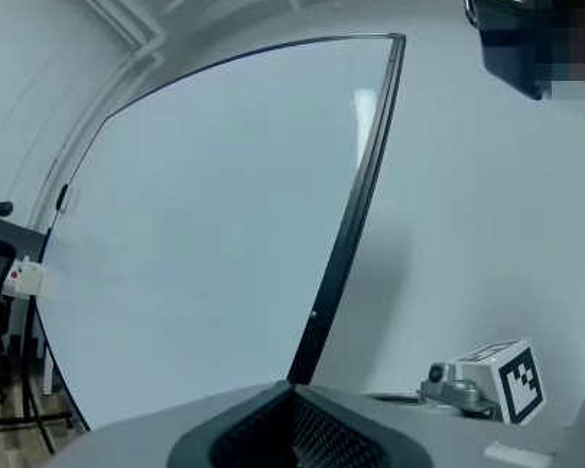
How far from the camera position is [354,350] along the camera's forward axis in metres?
0.49

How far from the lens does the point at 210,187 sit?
0.33 metres

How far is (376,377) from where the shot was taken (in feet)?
1.45

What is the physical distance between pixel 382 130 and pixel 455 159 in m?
0.52

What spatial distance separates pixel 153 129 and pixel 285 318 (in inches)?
23.71

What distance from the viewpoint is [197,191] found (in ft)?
1.12

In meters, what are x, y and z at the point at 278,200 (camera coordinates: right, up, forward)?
(-0.018, 0.043, 0.277)

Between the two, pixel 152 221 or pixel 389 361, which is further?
pixel 389 361

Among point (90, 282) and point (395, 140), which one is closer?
point (90, 282)

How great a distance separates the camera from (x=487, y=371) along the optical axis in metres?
0.12

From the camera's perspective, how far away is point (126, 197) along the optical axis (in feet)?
1.45

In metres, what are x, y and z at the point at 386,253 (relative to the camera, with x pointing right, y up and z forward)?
(0.252, -0.047, 0.560)

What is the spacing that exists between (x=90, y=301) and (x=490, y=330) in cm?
95.0

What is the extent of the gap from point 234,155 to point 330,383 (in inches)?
22.01

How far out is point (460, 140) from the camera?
1.997 ft

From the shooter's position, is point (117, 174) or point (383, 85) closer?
point (383, 85)

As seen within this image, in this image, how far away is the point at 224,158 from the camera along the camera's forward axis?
0.35 meters

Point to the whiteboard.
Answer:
(205,231)
